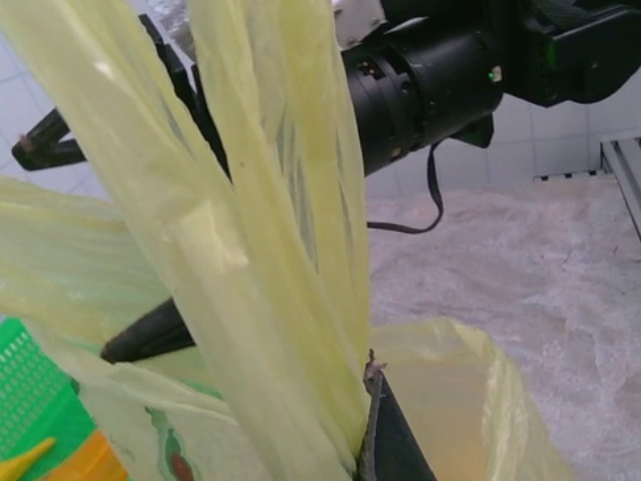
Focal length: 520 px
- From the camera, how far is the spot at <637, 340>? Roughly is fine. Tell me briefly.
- 0.41 m from the camera.
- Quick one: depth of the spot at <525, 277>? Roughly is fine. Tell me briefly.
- Its depth is about 0.51 m.
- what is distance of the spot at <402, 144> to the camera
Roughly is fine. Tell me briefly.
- Approximately 0.22 m.
